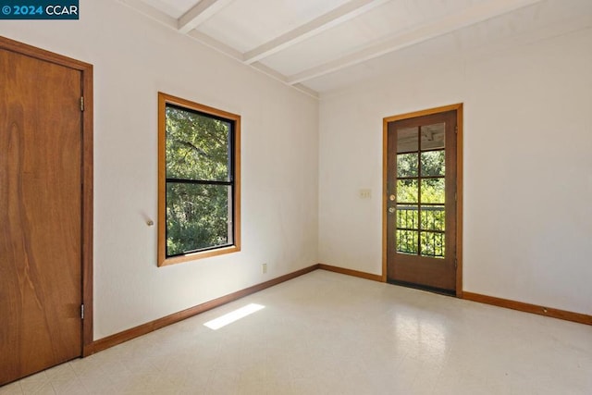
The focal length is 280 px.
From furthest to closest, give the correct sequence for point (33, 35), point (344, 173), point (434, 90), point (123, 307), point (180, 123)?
point (344, 173) > point (434, 90) > point (180, 123) > point (123, 307) > point (33, 35)

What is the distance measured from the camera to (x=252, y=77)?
132 inches

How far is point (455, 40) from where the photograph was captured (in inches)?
113

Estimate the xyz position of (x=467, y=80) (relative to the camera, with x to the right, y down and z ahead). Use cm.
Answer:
(193, -132, 313)

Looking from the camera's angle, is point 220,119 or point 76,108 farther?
point 220,119

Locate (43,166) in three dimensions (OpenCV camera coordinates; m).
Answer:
(-1.69, -0.20, 1.86)

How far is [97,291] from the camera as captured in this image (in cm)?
209

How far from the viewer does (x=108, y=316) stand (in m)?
2.14

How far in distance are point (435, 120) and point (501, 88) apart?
0.69 m

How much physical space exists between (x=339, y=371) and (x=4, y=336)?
2.11m

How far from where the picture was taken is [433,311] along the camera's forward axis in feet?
9.30

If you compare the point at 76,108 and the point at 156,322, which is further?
the point at 156,322

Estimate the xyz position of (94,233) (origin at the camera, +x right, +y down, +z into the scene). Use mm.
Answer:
(-1499, 269, 2076)

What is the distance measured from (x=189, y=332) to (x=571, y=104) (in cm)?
404

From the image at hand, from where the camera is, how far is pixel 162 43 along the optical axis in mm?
2475

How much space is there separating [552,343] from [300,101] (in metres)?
3.74

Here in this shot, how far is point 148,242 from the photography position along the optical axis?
7.82 feet

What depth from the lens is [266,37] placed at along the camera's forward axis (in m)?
2.85

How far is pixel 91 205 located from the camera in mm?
2051

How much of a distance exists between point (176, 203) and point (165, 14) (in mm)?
1670

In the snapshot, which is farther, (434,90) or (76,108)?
(434,90)

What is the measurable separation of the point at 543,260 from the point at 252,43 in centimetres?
367

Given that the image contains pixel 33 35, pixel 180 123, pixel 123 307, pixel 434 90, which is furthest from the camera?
pixel 434 90
